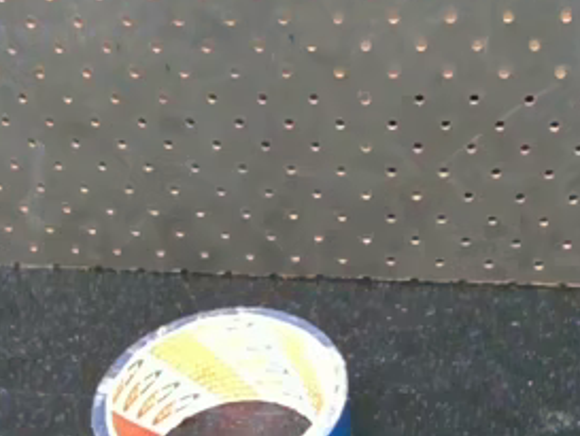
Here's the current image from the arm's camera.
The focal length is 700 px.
(1) Distance between the spot at pixel (164,405) and the spot at pixel (442,13) please
A. 57 cm
B. 35 cm
C. 21 cm
Solution: C. 21 cm
(2) Distance between the spot at pixel (519,296) and the spot at pixel (58,45) please
A. 48 cm
B. 15 cm
C. 27 cm
D. 84 cm
Solution: C. 27 cm
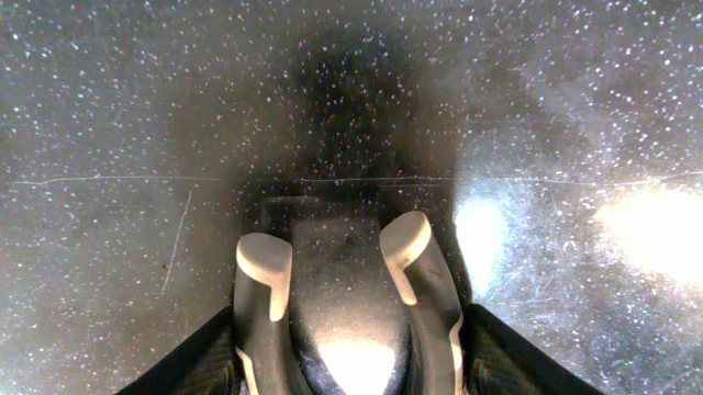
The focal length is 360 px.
(3) Distance between the spot at pixel (343,348) and the spot at pixel (388,288) please
Round it.
Solution: 2 cm
(4) Distance between the spot at pixel (599,31) and the spot at pixel (324,45) please
A. 4 cm
B. 13 cm
C. 9 cm
D. 6 cm
Solution: D. 6 cm
